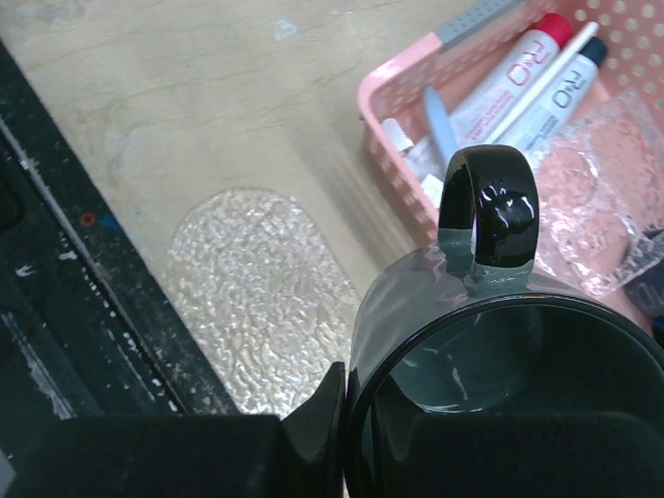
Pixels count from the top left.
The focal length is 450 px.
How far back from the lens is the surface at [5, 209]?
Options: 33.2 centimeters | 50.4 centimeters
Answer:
33.2 centimeters
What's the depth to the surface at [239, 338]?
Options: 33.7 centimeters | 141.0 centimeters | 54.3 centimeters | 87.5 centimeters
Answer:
33.7 centimeters
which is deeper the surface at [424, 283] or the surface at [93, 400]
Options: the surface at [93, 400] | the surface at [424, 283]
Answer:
the surface at [93, 400]
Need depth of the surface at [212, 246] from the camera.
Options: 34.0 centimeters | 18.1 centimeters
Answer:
34.0 centimeters
